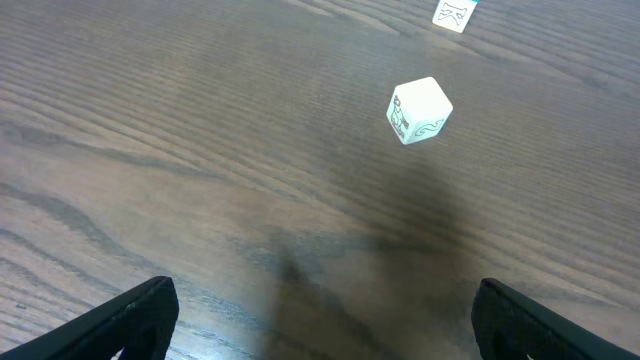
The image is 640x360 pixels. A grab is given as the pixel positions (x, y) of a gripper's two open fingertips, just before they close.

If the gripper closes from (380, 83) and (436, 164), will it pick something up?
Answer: Yes

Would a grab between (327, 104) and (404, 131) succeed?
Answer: No

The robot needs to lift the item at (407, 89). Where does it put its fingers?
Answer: [[379, 89], [448, 153]]

